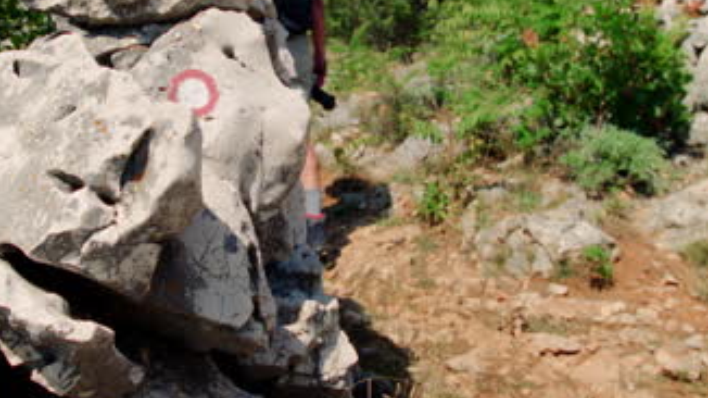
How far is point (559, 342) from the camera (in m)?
4.12
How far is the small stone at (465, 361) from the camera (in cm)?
402.7
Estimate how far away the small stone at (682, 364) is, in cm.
383.4
